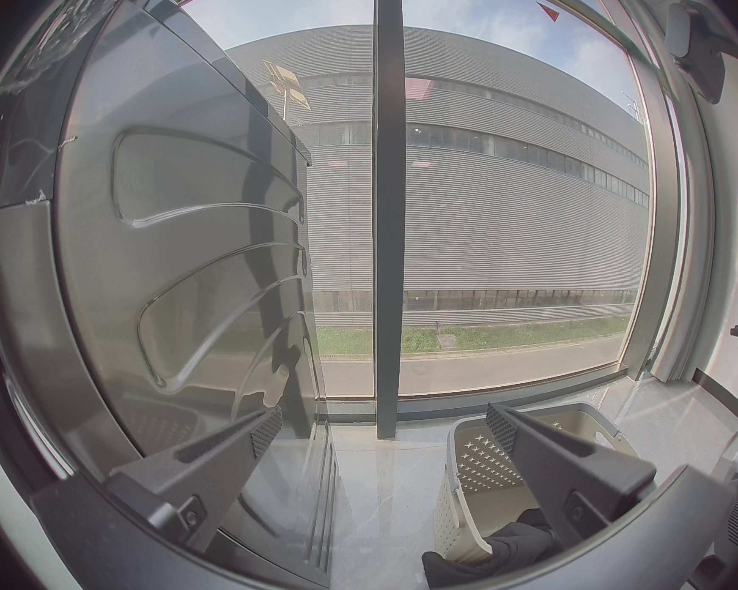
the spot at pixel (x=450, y=383) → the lid at (x=185, y=254) length: 0.910 metres
less depth (the lid at (x=185, y=254) vs the spot at pixel (x=450, y=383)): the lid at (x=185, y=254)
more remote of the spot at pixel (x=544, y=324) and the spot at pixel (x=316, y=469): the spot at pixel (x=544, y=324)
proximity winner the spot at pixel (x=355, y=360) vs the spot at pixel (x=430, y=234): the spot at pixel (x=430, y=234)
the spot at pixel (x=487, y=249) camera distance: 0.655 metres
distance camera to the spot at pixel (x=352, y=222): 0.618 metres
